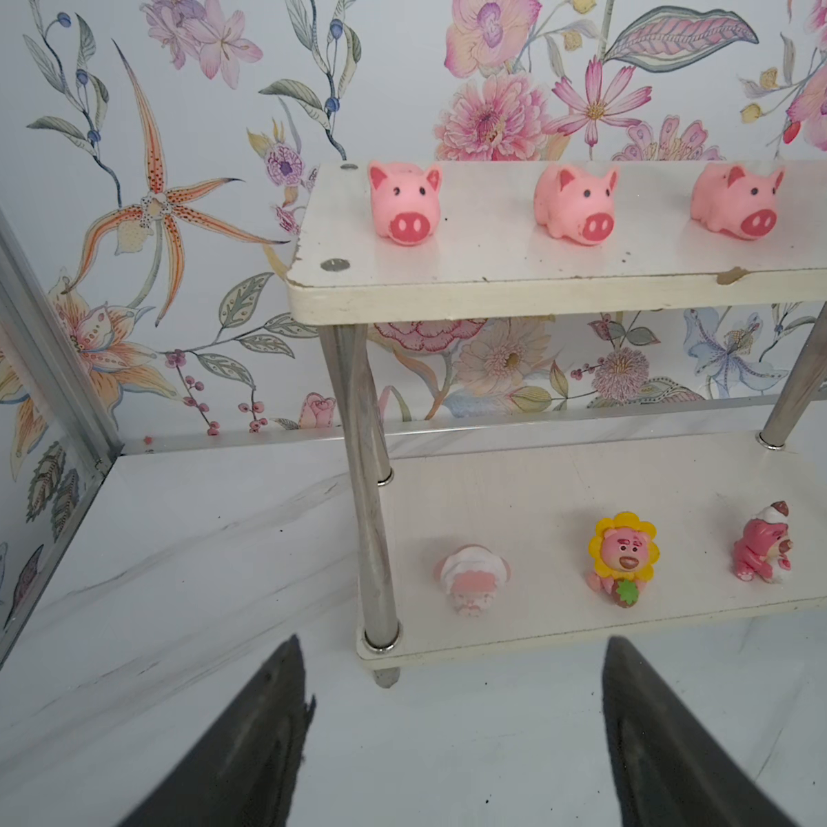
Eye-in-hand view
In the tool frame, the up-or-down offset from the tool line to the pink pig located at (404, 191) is 3 inches up.
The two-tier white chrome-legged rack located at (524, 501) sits 15 inches from the gripper's fingertips.
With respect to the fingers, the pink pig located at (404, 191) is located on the left.
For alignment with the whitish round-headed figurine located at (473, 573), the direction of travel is right.
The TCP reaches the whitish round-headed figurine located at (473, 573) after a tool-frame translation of 1 inch right, 7 inches down and 8 inches forward.
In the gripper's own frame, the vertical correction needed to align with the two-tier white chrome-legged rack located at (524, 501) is 8 inches down.
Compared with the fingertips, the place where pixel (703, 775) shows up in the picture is lower.
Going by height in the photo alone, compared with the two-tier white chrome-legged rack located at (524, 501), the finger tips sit lower.
